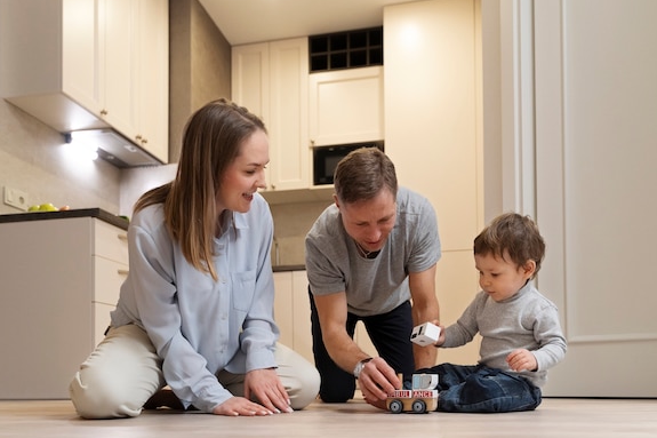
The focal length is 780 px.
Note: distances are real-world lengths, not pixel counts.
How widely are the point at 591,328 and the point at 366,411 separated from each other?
1152 mm

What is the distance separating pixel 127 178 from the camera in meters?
4.92

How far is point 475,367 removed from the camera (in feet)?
7.12

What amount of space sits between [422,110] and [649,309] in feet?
8.32

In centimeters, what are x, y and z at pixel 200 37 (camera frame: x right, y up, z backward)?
(-83, 118, -508)

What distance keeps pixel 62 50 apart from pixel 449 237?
2494 millimetres

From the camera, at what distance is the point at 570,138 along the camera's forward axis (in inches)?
115

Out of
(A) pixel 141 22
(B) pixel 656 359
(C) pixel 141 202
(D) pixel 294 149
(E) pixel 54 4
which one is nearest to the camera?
(C) pixel 141 202

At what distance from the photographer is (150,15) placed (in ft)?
15.4

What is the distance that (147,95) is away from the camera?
15.0 ft

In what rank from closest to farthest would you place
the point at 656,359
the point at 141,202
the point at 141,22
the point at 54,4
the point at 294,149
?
the point at 141,202, the point at 656,359, the point at 54,4, the point at 141,22, the point at 294,149

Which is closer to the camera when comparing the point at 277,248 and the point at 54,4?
the point at 54,4

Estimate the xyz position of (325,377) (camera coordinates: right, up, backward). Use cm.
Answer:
(-1, -54, -265)

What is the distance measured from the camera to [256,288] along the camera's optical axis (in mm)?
2153

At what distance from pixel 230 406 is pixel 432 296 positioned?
72cm

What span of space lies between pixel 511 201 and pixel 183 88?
8.68ft

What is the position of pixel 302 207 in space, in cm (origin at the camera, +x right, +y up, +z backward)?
(-19, 8, -559)

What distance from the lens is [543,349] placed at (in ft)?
6.70

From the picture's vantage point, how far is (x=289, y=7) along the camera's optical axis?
513 centimetres

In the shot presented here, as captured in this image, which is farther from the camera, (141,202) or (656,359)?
(656,359)

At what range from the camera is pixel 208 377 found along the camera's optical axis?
1.92 metres

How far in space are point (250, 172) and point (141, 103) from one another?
275 centimetres

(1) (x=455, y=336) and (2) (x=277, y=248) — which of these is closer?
(1) (x=455, y=336)
